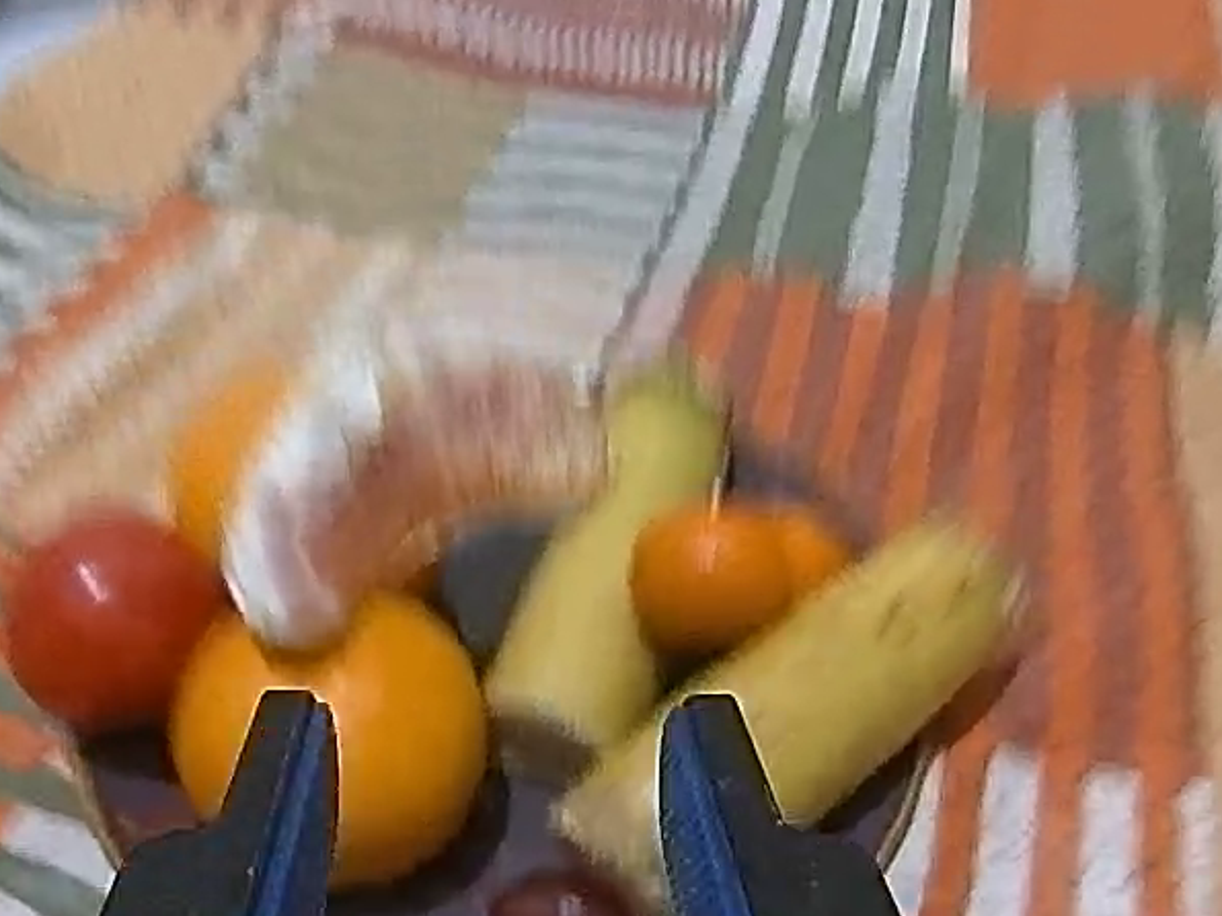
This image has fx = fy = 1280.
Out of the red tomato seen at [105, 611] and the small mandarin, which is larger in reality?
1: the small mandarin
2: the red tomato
2
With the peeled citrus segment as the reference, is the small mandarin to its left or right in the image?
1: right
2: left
1
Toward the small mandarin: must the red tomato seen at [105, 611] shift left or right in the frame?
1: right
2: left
1
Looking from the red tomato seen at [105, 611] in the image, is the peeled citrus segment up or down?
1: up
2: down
1
